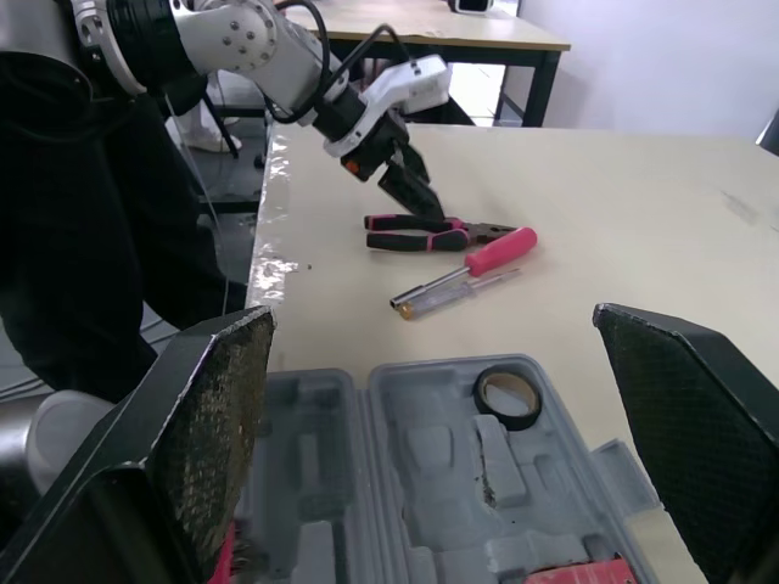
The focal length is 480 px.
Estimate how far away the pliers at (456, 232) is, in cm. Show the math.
True size ≈ 13.7 cm
Edges: (369, 232), (509, 232)
Size in pixels = 509 − 369 = 140 px
Depth = focal length × true size ÷ size in pixels = 480 × 13.7 ÷ 140 = 47.0 cm
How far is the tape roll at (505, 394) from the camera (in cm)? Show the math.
True size ≈ 4.4 cm
Edges: (478, 377), (538, 414)
Size in pixels = √((538 − 478)² + (414 − 377)²) = 70 px
Depth = focal length × true size ÷ size in pixels = 480 × 4.4 ÷ 70 = 30.2 cm
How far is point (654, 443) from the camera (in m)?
0.08
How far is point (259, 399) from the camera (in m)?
0.09
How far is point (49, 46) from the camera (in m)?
0.29
